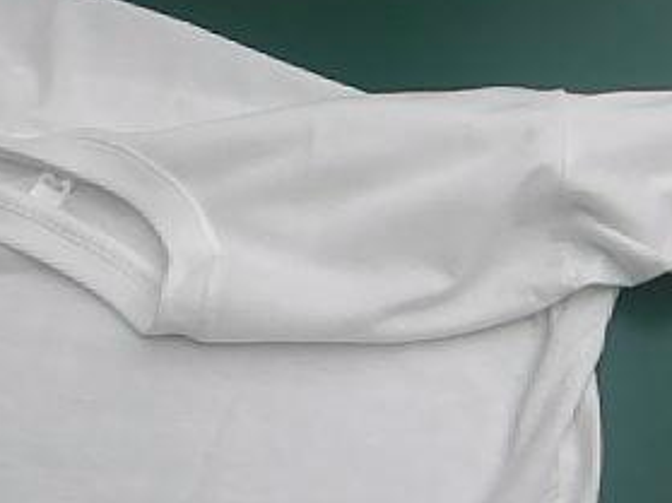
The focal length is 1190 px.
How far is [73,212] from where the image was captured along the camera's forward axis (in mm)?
580

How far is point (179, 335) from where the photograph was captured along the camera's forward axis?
0.537 m

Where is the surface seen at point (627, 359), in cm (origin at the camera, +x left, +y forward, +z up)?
(-12.8, 51.4, -4.8)

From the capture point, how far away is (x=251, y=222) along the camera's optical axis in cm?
56.5

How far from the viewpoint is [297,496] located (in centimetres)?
49.0

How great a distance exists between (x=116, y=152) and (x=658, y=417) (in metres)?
0.286

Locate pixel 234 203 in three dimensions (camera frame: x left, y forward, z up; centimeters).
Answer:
(4.8, 57.1, 2.3)

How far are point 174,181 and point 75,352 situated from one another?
96mm

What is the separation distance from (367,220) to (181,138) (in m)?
0.101

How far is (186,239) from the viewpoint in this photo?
1.832ft

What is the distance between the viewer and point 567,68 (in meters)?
0.611

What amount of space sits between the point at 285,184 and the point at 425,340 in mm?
106

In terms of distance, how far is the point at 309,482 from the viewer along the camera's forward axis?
49.3 centimetres

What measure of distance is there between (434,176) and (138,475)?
192mm

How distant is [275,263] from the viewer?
0.550 m

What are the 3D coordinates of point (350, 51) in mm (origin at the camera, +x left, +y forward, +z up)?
(-8, 629, 105)

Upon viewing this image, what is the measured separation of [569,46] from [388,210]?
0.145m

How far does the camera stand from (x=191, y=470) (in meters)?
0.501
